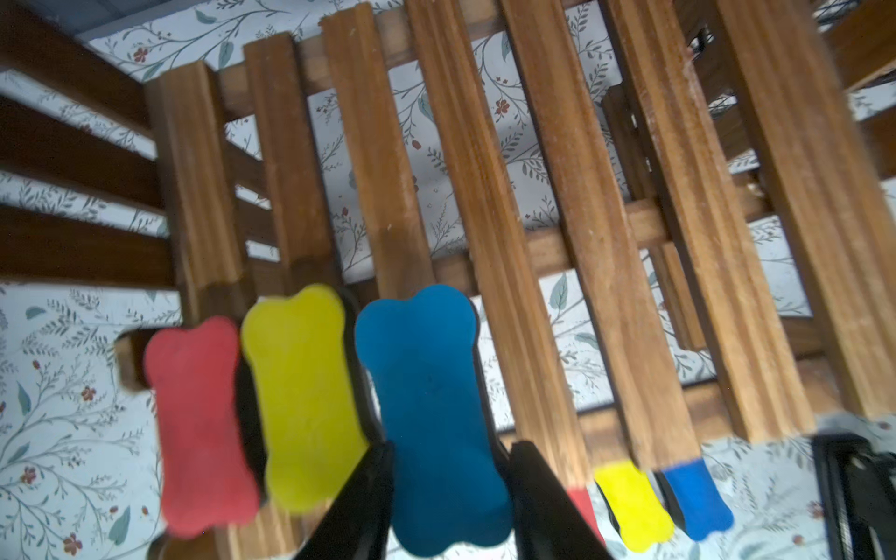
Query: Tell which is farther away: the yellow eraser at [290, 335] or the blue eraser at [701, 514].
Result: The blue eraser.
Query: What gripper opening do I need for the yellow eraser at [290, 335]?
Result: 3 centimeters.
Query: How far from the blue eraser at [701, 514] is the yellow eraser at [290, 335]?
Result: 30 centimeters.
